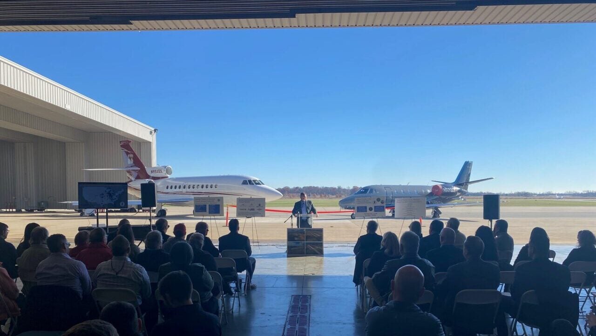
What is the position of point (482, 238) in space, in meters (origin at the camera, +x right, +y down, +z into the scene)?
(2.52, 0.96, 5.72)

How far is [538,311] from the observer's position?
380cm

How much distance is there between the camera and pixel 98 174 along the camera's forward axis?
1407 inches

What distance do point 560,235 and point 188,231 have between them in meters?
14.4

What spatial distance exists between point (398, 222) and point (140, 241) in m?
17.2

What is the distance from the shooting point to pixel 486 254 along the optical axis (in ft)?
18.5

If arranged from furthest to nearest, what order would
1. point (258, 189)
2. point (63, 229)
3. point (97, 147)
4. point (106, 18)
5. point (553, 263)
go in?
point (97, 147), point (258, 189), point (63, 229), point (106, 18), point (553, 263)

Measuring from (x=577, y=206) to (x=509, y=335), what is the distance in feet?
179

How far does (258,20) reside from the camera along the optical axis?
722cm

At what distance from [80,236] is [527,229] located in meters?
17.3

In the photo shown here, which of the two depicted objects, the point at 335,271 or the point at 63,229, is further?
the point at 63,229

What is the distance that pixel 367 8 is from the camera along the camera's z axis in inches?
263

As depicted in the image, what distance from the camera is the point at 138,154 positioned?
3603cm

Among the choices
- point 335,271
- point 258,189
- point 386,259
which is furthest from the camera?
point 258,189

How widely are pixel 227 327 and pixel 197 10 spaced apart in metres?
4.90

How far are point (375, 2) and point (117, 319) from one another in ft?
19.5

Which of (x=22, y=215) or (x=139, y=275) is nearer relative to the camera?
(x=139, y=275)

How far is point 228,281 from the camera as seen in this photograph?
598 cm

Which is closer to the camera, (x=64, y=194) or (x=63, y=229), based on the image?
(x=63, y=229)

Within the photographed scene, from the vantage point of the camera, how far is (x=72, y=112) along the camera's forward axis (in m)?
25.9

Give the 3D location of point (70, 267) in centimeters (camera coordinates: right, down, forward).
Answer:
(-215, 94, 395)

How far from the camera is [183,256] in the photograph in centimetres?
403

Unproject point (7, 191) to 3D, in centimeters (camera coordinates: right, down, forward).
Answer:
(-2622, 210, 3775)
